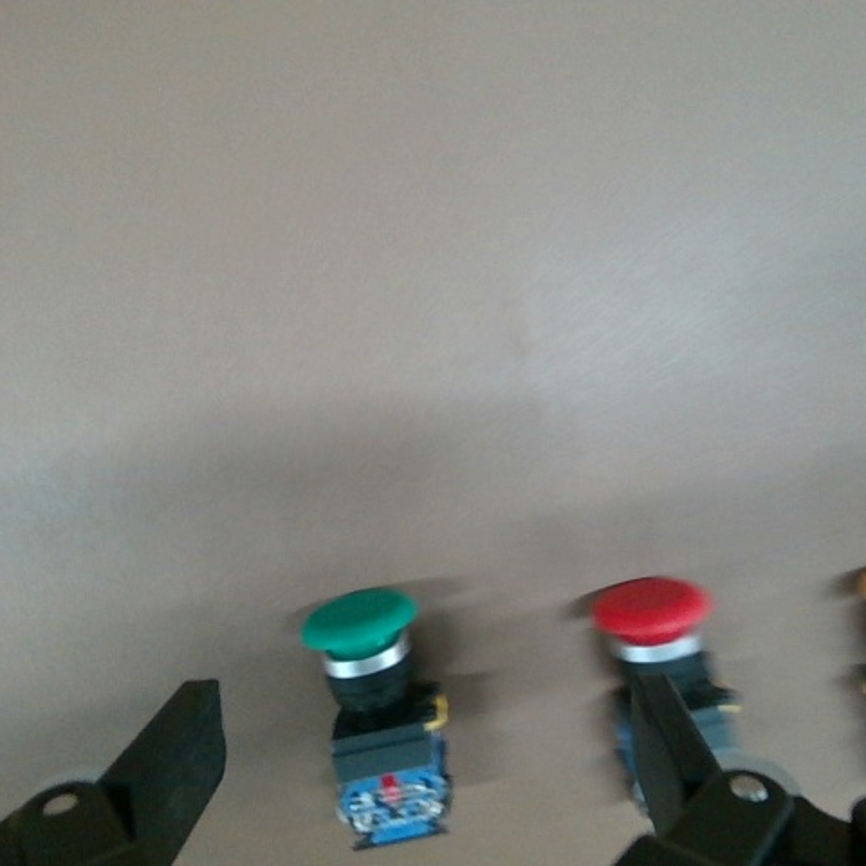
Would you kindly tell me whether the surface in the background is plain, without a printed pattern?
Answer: Yes, the surface is a plain greyish-beige.
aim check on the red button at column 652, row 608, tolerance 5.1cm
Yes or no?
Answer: No.
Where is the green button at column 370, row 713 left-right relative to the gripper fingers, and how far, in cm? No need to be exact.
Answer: 2cm left.
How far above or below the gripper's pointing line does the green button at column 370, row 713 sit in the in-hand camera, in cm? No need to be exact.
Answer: 4cm down.
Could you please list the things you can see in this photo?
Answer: I can see two push buttons, one green and one red, two black gripper fingers, and part of something orange-brown at the right edge, all against a plain greyish surface.
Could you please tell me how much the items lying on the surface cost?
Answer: Sorry, the photo can't tell me that.
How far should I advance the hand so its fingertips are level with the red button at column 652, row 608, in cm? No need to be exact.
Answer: About 7cm.
